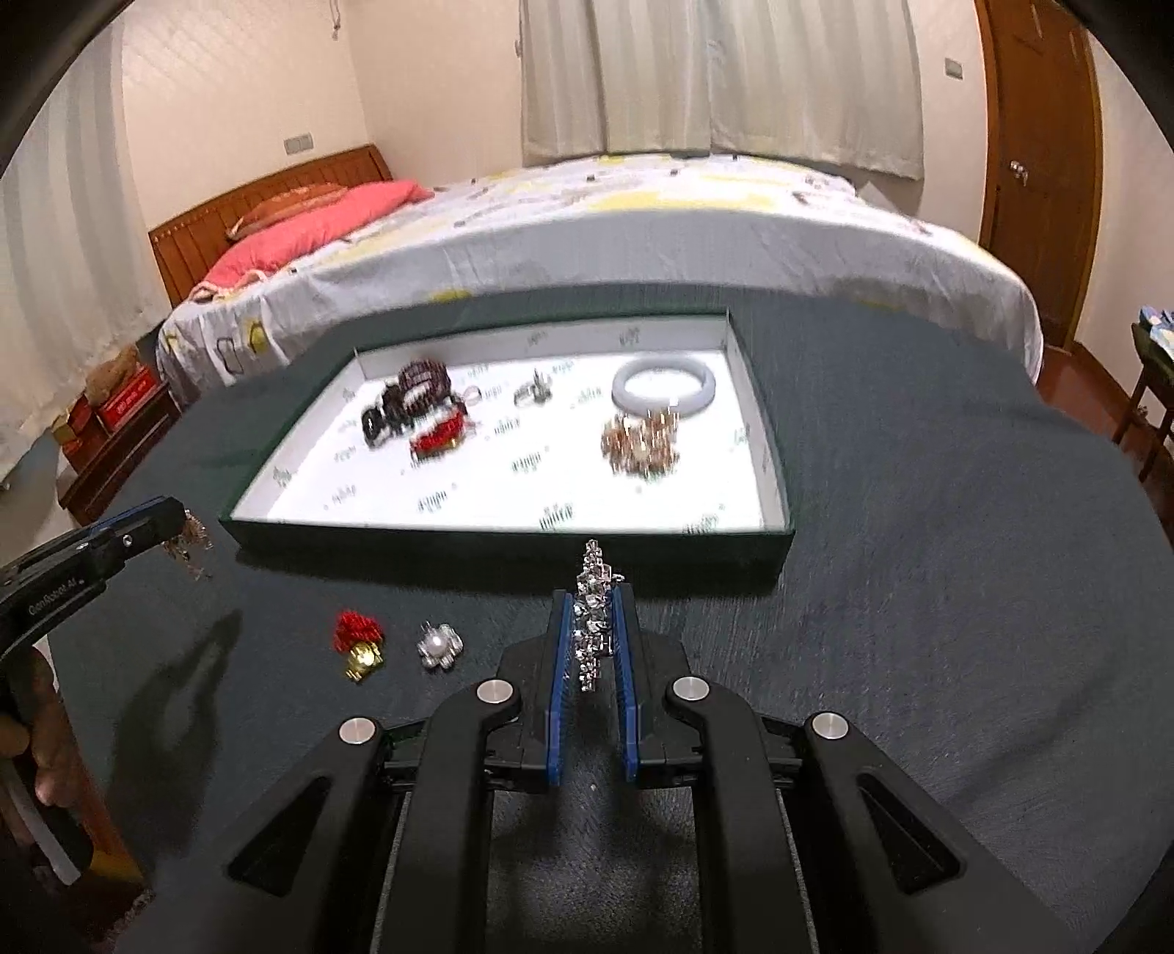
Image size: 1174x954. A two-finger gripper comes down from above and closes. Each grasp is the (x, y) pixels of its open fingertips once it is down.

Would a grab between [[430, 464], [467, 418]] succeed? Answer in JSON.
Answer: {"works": true}

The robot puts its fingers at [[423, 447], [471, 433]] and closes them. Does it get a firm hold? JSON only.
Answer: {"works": false, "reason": "finger_hits_object"}

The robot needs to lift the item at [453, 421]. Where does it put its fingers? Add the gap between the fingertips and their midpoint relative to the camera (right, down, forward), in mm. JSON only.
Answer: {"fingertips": [[417, 468], [473, 414]], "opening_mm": 57, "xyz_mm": [-96, -34, 281]}

